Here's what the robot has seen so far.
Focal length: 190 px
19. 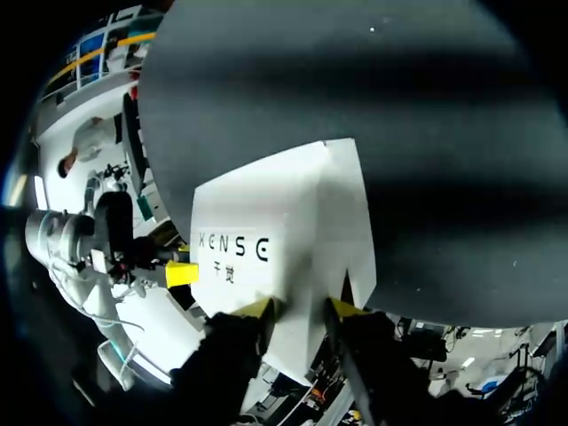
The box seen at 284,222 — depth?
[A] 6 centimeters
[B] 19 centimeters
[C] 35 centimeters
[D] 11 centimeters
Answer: [D] 11 centimeters
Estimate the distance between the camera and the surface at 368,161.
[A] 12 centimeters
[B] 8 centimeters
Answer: [A] 12 centimeters
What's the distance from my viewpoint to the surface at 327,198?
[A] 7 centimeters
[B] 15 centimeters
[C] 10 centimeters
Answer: [C] 10 centimeters
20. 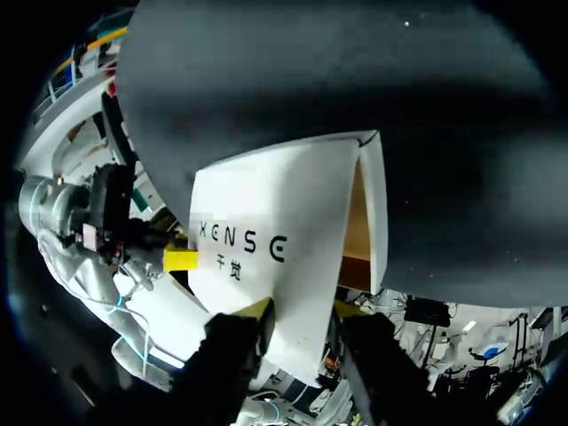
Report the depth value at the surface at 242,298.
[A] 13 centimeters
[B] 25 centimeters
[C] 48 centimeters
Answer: [A] 13 centimeters
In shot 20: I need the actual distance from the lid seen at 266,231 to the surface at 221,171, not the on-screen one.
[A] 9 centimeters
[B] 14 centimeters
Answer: [A] 9 centimeters
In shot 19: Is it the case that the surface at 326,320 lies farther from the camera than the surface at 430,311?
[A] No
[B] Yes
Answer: [A] No
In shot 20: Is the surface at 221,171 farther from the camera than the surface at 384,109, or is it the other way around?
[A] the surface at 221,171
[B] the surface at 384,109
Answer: [A] the surface at 221,171
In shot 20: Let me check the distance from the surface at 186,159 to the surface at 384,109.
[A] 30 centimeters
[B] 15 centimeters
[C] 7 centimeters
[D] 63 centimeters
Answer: [A] 30 centimeters
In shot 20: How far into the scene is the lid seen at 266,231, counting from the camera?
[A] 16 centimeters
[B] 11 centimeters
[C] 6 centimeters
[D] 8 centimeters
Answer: [B] 11 centimeters
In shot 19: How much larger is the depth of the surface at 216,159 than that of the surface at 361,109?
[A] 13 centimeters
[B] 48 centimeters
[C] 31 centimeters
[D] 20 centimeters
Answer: [A] 13 centimeters
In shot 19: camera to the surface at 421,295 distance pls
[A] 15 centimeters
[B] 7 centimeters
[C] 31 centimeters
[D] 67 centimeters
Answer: [A] 15 centimeters
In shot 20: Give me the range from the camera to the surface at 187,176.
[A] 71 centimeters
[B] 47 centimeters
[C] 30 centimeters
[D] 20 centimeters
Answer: [C] 30 centimeters
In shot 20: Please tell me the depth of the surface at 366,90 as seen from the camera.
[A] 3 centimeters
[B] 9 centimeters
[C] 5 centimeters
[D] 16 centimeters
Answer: [B] 9 centimeters
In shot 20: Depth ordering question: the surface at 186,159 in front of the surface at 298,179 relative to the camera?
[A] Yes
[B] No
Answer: [B] No
